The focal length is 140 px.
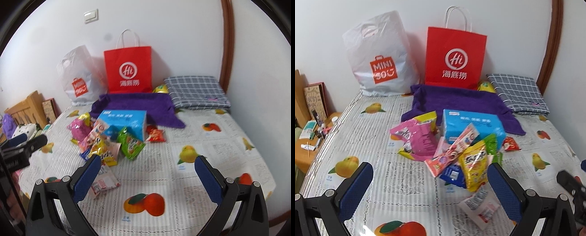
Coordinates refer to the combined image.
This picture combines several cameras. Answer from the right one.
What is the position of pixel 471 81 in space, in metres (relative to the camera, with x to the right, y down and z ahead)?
(0.130, -0.151, 0.545)

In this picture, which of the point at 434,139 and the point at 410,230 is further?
the point at 434,139

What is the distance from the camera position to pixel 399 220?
0.557 feet

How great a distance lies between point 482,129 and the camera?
307 millimetres

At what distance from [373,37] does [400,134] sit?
0.326 m

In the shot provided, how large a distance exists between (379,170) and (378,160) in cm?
2.6

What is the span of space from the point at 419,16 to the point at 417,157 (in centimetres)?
53.2

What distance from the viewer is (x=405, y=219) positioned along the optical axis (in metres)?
0.175

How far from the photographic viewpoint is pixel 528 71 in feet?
2.138

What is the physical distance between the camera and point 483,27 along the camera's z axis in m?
0.505

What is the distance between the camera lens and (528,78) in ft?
2.125

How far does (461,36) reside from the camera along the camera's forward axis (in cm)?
43.5

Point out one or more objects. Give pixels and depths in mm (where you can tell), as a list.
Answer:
- white bag (381, 56): 405 mm
- long pink-and-red packet (453, 150): 251 mm
- fruit-printed cover (370, 130): 340 mm
- white sachet (480, 206): 192 mm
- red paper bag (455, 58): 483 mm
- bedside stand (299, 154)

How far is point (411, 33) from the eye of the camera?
49.2 centimetres

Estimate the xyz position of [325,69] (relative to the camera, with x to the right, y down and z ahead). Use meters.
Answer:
(-0.598, -0.270, 0.503)

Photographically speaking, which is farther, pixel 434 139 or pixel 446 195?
pixel 434 139

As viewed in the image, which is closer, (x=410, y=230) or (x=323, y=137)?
(x=410, y=230)

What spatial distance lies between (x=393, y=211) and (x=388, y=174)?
79 millimetres
